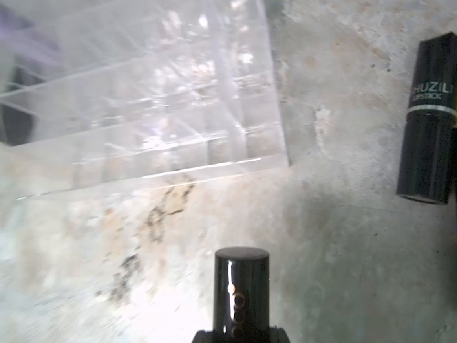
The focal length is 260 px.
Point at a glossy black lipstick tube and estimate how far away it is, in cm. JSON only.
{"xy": [435, 90], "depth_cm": 11.1}
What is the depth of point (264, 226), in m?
0.136
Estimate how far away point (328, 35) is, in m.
0.137
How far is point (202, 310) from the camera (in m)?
0.141
